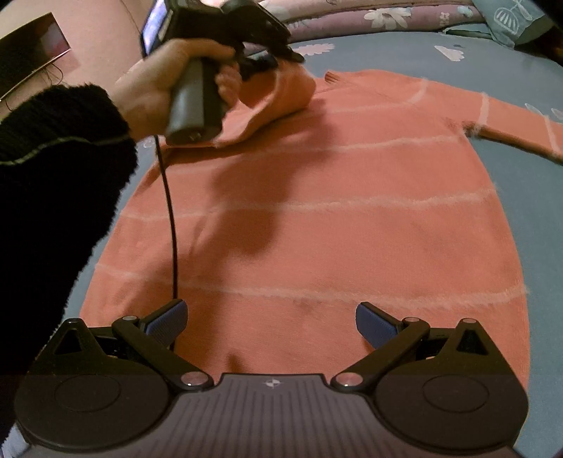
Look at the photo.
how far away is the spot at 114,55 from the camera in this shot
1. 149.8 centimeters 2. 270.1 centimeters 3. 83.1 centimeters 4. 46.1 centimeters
1. 149.8 centimeters
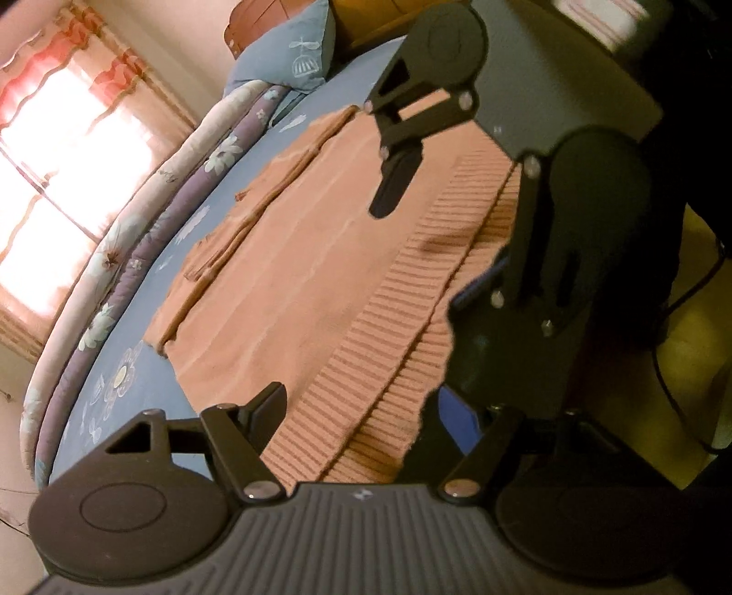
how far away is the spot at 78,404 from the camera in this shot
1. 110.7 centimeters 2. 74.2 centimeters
2. 74.2 centimeters
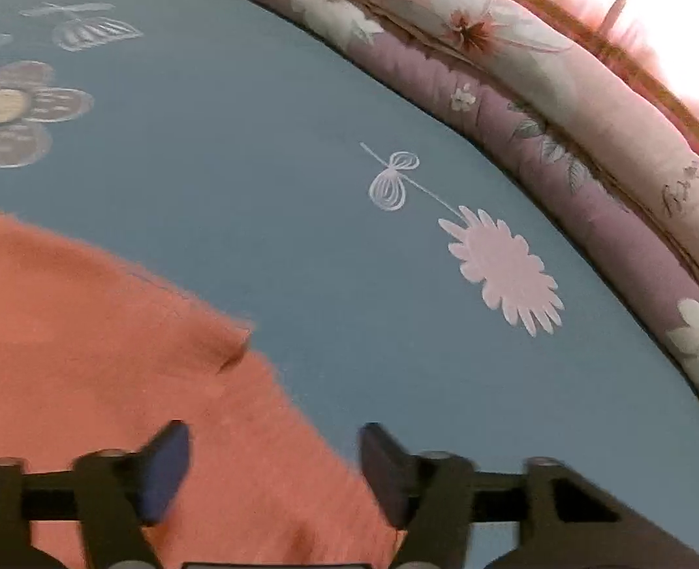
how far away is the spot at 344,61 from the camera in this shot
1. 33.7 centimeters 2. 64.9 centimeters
2. 64.9 centimeters
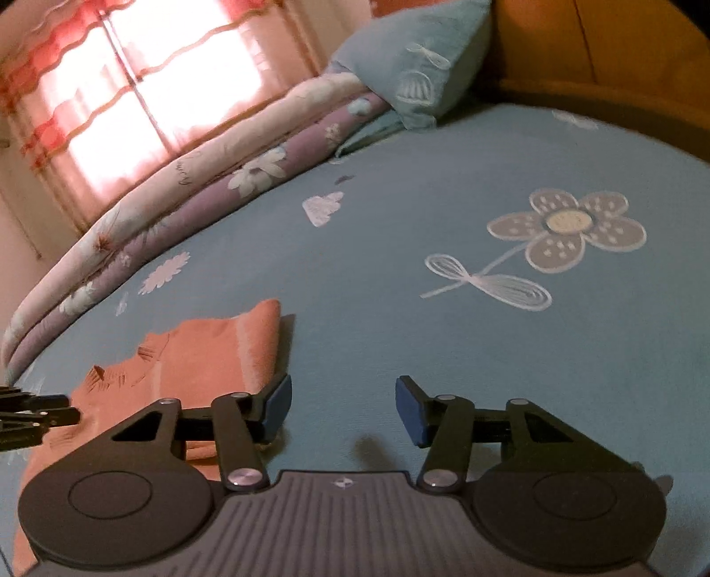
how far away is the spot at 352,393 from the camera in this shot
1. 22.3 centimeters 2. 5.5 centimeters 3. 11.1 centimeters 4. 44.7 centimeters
1. 22.3 centimeters
